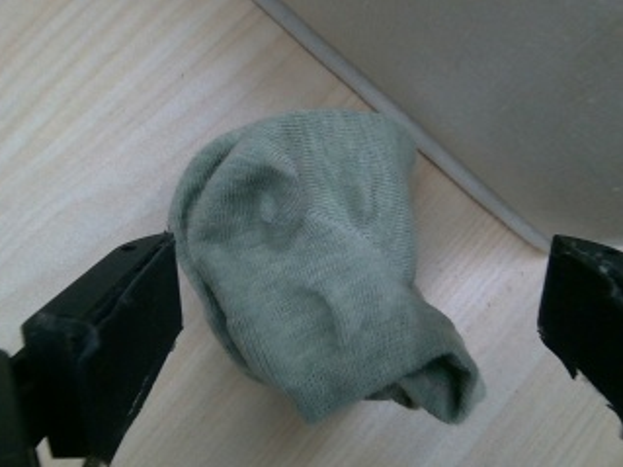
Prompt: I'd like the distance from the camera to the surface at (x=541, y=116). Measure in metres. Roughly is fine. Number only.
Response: 0.10

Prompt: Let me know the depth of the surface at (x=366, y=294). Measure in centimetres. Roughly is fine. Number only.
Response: 10

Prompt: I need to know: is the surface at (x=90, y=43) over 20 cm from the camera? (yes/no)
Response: No

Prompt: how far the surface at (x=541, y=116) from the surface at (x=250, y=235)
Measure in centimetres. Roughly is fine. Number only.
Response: 8

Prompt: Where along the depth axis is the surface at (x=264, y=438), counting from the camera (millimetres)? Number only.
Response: 143

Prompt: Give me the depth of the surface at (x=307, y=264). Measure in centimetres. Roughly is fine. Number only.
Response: 10

